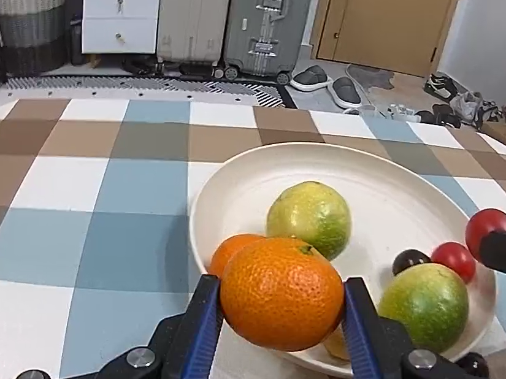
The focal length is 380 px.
Q1. What would you say the width of the round orange mandarin is? Round it.
A1. 4 cm

Q2. how far is it the cream round plate at (391, 197) to the round orange mandarin at (281, 293)
Round it.
A2. 21 cm

Q3. Looking at this photo, is the checkered tablecloth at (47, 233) or the cream round plate farther from where the picture was taken?
A3. the cream round plate

